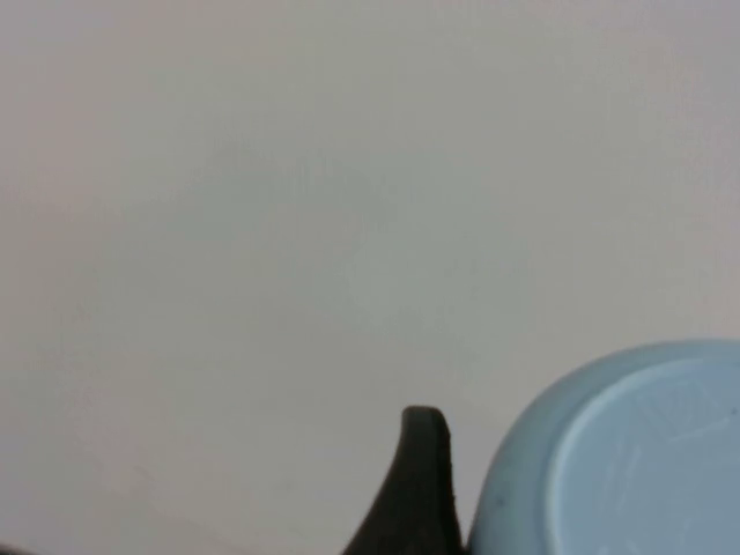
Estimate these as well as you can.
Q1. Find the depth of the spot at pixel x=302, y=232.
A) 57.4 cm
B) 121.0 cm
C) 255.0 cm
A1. A

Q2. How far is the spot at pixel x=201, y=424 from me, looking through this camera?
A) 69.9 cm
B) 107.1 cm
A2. A

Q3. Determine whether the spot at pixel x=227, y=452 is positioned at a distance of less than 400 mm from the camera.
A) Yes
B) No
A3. B

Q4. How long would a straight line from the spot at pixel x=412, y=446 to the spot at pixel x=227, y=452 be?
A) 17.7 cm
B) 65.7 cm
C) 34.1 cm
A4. B

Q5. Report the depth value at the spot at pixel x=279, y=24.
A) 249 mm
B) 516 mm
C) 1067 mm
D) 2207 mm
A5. B

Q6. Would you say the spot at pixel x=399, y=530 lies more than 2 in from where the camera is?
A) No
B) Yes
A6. B

